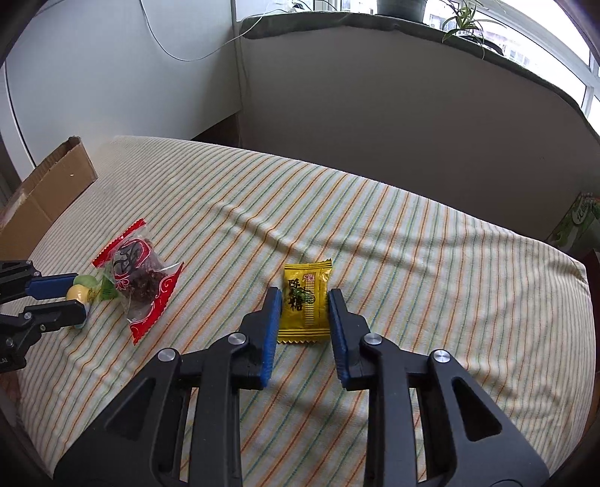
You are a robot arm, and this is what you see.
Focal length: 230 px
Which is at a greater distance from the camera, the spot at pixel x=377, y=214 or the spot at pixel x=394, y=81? the spot at pixel x=394, y=81
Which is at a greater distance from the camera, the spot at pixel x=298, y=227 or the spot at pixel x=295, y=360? the spot at pixel x=298, y=227
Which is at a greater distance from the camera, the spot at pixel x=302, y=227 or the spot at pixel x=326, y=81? the spot at pixel x=326, y=81
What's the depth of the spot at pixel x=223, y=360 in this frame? 0.065 m
